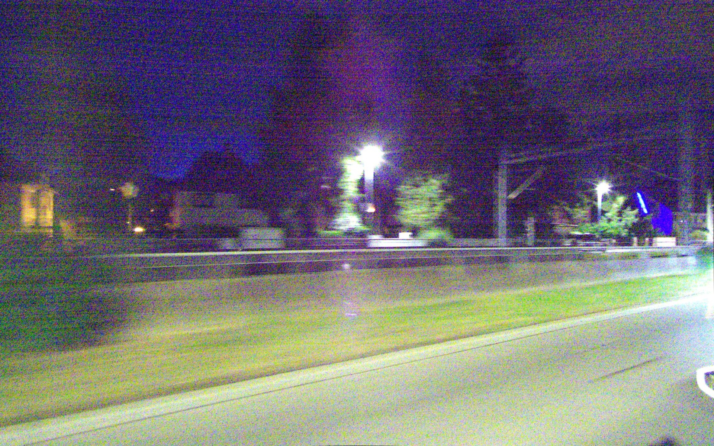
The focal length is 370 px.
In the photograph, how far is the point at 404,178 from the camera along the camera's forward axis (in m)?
27.7

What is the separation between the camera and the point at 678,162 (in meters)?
13.7

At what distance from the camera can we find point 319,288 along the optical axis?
5.66 meters

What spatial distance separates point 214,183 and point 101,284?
3258cm

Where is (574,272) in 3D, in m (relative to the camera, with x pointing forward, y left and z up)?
(9.31, -5.47, -1.16)

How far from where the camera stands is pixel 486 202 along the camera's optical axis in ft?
101

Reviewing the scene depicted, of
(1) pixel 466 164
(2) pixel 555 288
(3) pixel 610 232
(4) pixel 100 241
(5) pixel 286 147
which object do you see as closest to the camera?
(4) pixel 100 241

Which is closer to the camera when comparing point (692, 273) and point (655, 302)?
point (655, 302)

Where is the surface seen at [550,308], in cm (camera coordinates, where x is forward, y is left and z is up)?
(651, -339, -141)

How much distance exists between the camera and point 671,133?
1376 centimetres

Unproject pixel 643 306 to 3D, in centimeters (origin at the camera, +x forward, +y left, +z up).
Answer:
(701, -543, -150)

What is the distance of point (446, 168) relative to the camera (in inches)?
1033

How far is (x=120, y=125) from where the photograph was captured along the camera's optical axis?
449cm

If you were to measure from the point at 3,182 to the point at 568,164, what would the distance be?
50.7 metres

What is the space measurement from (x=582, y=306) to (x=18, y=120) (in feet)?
28.3

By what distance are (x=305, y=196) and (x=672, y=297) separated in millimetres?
18499

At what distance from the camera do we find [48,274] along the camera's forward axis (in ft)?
12.8

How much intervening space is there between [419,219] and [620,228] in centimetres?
2860

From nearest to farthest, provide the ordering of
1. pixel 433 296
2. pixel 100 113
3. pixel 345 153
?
pixel 100 113 → pixel 433 296 → pixel 345 153

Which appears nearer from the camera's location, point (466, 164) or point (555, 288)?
point (555, 288)

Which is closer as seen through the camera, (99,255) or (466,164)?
(99,255)

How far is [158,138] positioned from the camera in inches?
486

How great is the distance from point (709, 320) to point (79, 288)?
918 cm
